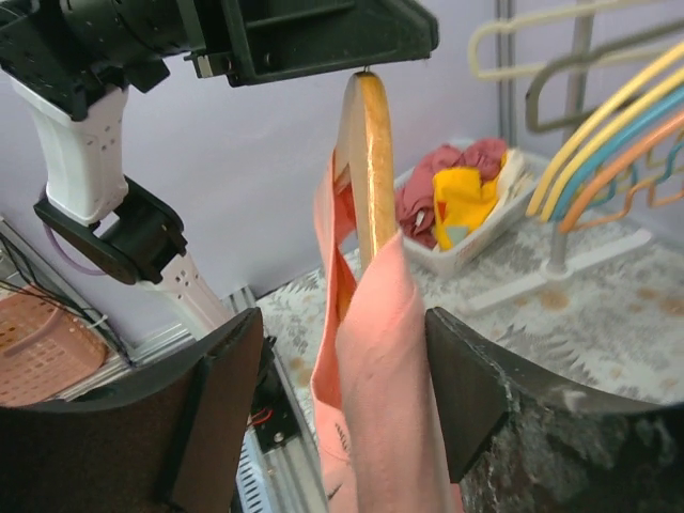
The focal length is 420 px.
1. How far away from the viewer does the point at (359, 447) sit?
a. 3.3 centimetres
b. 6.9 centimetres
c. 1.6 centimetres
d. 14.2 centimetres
d
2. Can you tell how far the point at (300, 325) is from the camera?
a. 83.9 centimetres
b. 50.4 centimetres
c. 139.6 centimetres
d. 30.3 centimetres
a
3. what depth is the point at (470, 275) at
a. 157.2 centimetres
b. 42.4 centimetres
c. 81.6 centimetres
c
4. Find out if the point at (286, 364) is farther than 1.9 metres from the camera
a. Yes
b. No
b
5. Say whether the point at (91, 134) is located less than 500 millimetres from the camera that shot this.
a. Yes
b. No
a
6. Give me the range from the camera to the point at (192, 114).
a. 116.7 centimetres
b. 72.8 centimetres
b
